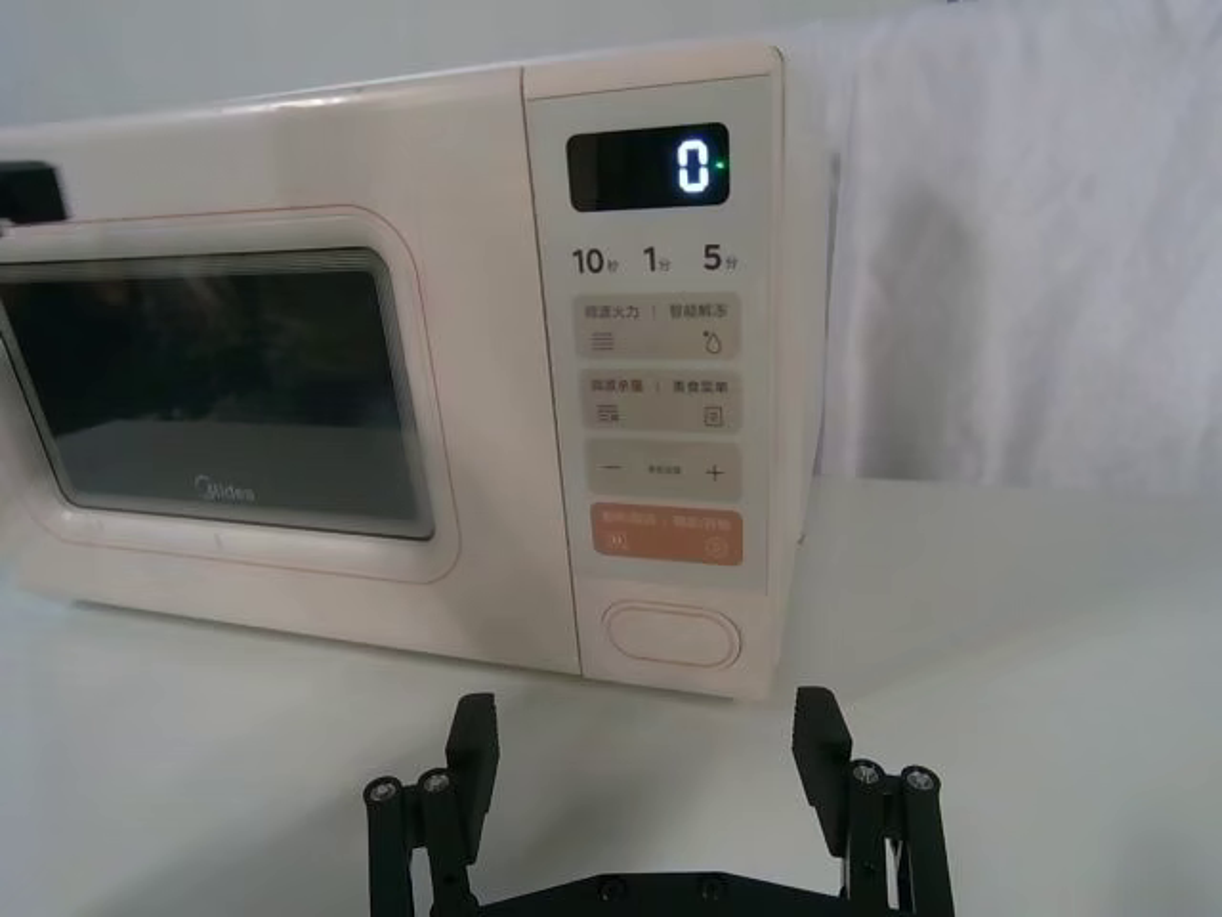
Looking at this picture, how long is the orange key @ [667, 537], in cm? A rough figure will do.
6
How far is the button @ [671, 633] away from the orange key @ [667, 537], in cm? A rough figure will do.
4
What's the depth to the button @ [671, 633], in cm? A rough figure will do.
31
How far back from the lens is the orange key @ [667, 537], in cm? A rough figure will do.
29
